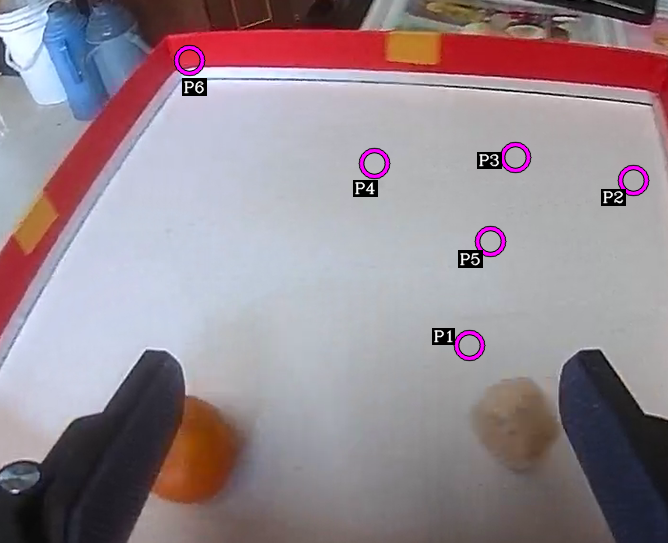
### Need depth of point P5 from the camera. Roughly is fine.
21 cm

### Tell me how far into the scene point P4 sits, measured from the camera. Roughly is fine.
25 cm

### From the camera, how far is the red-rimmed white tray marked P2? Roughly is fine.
22 cm

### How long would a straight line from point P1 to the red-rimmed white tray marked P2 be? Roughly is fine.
11 cm

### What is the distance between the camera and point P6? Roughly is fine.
30 cm

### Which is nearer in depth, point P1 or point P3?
point P1

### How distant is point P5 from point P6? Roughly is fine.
19 cm

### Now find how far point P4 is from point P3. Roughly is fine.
6 cm

